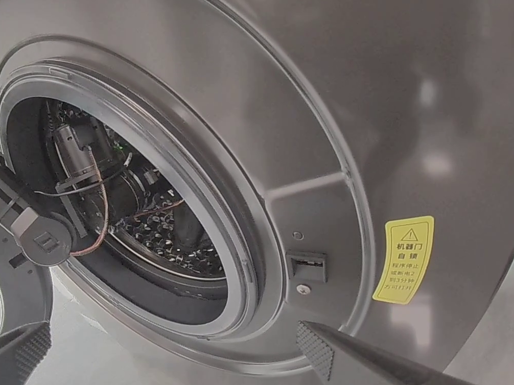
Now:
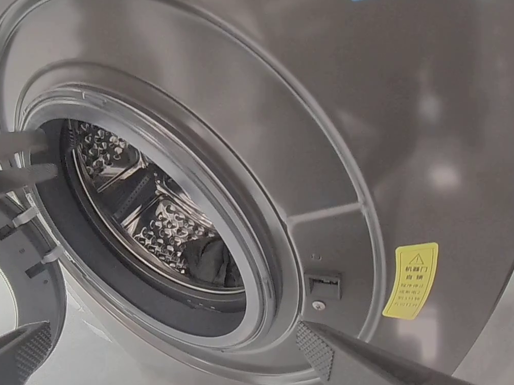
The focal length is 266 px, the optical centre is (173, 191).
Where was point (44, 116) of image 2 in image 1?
[19, 95]
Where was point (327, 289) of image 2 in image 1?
[312, 272]
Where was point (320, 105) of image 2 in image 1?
[291, 57]
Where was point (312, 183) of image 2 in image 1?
[288, 150]
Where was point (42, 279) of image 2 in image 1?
[26, 269]
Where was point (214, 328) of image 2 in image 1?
[201, 316]
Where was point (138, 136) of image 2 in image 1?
[111, 113]
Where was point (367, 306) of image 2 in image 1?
[356, 289]
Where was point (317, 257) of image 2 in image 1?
[299, 235]
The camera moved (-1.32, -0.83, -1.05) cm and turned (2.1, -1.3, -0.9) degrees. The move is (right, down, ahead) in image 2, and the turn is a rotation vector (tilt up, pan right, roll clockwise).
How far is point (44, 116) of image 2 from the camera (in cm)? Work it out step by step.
Same point in image 1: (19, 95)
Lens distortion: too large to triangulate
Estimated depth ~ 20.6 cm
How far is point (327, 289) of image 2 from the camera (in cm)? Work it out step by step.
Same point in image 1: (312, 272)
Lens distortion: too large to triangulate
Estimated depth ~ 13.7 cm
